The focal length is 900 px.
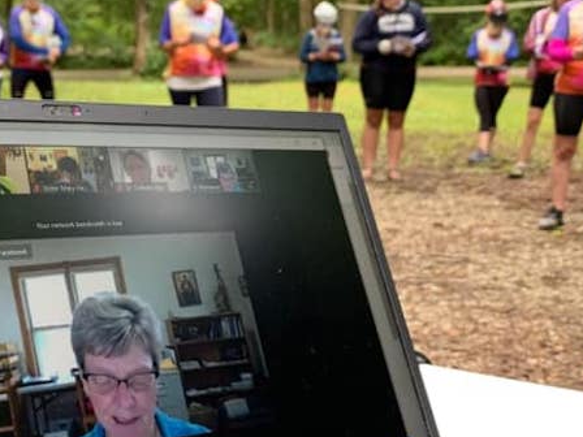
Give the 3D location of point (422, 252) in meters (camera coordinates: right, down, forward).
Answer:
(0.33, 0.09, 2.38)

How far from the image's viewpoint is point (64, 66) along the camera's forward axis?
3490mm

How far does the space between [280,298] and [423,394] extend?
0.12 metres

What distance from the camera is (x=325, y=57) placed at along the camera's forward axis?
350 cm

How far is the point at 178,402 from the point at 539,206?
7.61 feet

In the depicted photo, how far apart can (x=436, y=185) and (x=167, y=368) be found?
2457mm

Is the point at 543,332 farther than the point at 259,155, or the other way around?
the point at 543,332

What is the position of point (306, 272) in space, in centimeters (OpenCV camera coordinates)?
(1, 4, 60)

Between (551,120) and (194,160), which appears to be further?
(551,120)

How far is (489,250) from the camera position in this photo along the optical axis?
2367 millimetres

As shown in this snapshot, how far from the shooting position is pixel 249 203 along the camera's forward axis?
0.60 metres

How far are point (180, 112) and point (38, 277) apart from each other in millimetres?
159

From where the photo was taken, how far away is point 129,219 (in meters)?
0.54

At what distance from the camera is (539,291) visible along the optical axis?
1.99 meters

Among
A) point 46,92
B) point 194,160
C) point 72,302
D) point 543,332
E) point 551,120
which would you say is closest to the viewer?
point 72,302

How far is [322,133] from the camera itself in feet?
2.18

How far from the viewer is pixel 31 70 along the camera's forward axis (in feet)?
11.1

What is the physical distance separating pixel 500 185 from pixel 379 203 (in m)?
0.67

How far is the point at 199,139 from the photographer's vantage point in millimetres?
597

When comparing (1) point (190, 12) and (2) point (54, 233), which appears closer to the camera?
(2) point (54, 233)

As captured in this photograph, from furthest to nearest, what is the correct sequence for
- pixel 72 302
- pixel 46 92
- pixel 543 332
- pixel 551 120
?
1. pixel 46 92
2. pixel 551 120
3. pixel 543 332
4. pixel 72 302

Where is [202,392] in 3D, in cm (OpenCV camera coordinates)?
(-5, 10, 52)

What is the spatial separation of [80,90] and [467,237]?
5.06 ft
